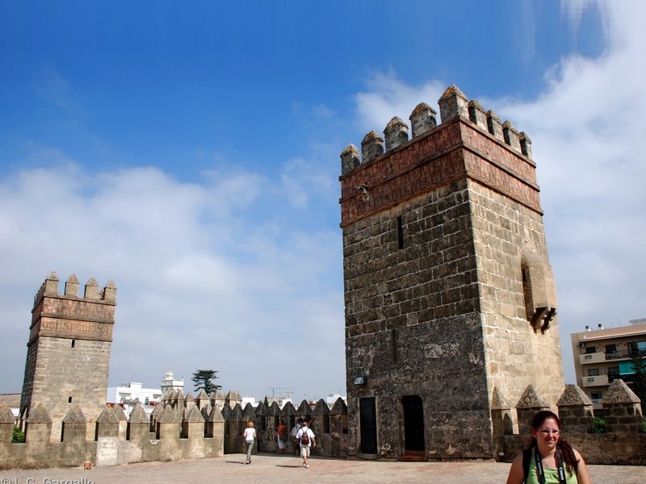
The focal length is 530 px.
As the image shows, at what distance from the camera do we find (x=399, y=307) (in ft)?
43.5

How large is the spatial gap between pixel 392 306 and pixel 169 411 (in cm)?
715

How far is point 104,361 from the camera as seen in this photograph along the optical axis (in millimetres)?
22844

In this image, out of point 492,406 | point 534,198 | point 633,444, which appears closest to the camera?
point 633,444

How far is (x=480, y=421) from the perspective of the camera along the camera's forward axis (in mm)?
10922

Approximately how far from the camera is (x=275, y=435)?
56.1 ft

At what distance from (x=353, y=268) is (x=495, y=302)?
14.3 feet

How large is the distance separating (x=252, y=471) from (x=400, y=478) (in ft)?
12.7

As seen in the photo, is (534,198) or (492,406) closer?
(492,406)

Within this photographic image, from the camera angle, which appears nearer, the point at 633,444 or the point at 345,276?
the point at 633,444

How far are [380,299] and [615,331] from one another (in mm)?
43013

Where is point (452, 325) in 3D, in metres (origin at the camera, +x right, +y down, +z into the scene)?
(2.92, 1.88, 11.87)

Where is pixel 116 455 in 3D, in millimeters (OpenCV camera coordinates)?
(-5436, 5627, 13883)

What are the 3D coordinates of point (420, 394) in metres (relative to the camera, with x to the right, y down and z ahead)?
(2.27, 3.56, 12.27)

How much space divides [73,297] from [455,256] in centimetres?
1767

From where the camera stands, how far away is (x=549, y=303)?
41.1ft

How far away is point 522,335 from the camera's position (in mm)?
12344

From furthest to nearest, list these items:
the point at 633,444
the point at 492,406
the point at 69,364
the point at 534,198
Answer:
1. the point at 69,364
2. the point at 534,198
3. the point at 492,406
4. the point at 633,444

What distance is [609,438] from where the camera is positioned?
945 cm

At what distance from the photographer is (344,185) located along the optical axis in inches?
628

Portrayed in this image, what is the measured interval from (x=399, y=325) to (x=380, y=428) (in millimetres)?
2600

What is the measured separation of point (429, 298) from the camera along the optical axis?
1251cm

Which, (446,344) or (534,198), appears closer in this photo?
(446,344)
